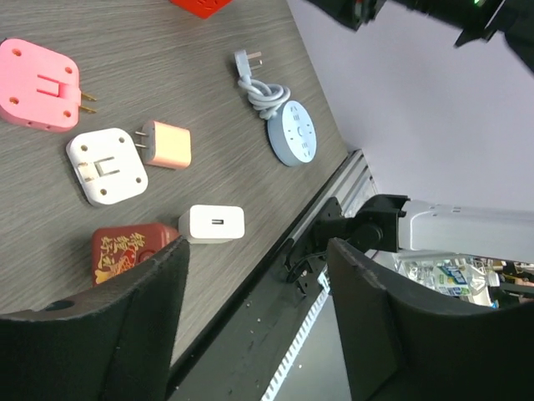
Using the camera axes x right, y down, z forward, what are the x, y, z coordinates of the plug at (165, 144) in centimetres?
[-10.2, -5.8, 32.7]
